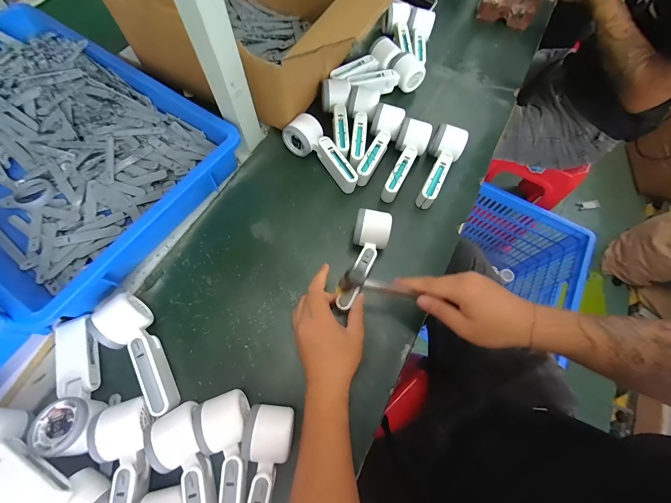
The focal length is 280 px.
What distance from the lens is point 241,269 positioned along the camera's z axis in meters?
0.46

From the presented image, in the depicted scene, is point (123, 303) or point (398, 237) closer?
point (123, 303)

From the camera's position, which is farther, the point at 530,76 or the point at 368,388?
the point at 530,76

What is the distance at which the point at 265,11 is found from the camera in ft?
2.04

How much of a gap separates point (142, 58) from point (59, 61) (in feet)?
0.43

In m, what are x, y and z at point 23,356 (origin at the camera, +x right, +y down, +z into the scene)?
(-0.424, 0.142, 0.387)

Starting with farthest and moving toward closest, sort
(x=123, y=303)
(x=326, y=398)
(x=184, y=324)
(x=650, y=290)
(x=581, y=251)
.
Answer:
1. (x=650, y=290)
2. (x=581, y=251)
3. (x=184, y=324)
4. (x=123, y=303)
5. (x=326, y=398)

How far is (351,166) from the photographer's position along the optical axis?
0.49 metres

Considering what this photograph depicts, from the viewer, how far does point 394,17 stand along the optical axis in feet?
2.11

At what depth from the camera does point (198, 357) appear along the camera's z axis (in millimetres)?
415

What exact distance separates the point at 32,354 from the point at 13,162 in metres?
0.34

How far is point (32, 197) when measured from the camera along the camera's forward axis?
473 mm

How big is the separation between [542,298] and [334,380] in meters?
0.93

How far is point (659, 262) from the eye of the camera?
1.13 m

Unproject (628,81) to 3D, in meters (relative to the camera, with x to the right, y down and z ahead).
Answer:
(0.687, -0.398, 0.668)

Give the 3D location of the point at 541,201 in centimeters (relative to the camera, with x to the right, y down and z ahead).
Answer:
(77.2, -18.8, 106.7)

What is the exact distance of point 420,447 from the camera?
1.402 feet

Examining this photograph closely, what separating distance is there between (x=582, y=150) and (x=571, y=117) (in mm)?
119

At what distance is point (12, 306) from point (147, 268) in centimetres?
14.9

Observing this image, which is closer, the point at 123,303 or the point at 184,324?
the point at 123,303

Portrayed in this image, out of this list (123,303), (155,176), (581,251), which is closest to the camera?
(123,303)

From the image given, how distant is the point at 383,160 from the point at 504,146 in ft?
1.91

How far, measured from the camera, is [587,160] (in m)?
0.88
